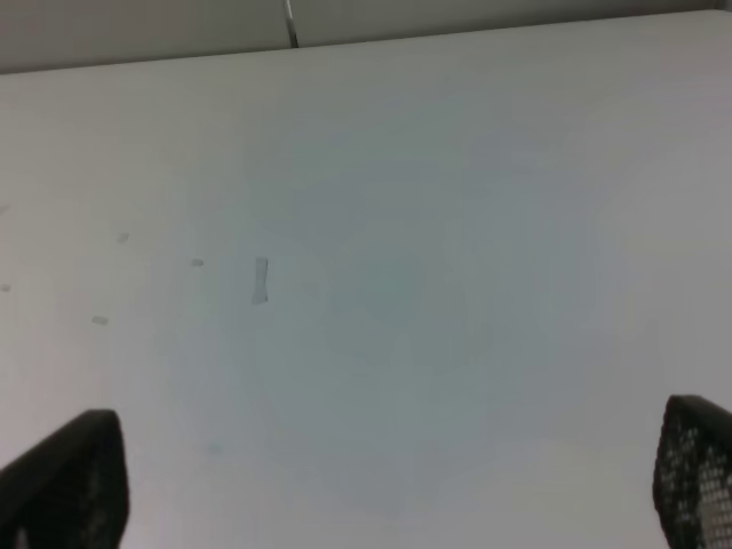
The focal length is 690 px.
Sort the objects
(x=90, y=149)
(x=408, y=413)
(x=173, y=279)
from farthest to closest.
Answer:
(x=90, y=149) → (x=173, y=279) → (x=408, y=413)

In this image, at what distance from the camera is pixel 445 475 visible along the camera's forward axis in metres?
0.380

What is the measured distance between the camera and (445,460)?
0.385 m

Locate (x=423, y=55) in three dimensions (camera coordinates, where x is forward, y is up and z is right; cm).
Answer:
(63.6, 20.0, 5.0)

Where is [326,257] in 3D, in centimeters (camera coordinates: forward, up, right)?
(49.0, 1.3, -3.0)

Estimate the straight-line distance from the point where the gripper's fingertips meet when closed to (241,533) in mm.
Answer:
281

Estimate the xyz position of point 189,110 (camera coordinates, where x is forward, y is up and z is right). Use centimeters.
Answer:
(60.9, 14.4, -15.6)

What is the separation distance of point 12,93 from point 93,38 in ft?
0.293

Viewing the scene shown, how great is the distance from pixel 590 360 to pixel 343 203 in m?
0.212

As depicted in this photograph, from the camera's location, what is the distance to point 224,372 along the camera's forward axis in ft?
1.431

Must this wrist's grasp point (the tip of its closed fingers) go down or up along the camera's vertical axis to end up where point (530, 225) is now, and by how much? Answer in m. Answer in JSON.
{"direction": "up", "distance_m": 0.065}

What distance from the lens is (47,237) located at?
0.523 meters

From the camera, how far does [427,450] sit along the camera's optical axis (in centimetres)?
39.0

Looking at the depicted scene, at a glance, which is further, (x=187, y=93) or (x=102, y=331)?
(x=187, y=93)

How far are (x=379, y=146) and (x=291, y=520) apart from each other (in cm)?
30.4

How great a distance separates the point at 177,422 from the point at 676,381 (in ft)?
0.957

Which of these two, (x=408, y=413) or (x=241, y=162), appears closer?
(x=408, y=413)

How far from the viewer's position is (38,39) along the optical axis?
652mm

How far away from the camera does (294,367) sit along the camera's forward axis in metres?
0.433

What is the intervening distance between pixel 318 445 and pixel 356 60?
38.0 cm

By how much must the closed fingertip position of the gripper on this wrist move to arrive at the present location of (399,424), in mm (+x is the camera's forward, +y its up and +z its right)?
(282, -56, 15)

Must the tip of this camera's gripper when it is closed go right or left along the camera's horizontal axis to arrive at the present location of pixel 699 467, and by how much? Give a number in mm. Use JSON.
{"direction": "right", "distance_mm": 52}

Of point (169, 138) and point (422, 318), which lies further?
point (169, 138)

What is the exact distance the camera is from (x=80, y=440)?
4.24 inches

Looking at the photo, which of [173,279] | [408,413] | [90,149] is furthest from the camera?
[90,149]

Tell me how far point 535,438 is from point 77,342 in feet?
0.956

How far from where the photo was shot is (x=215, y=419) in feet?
1.364
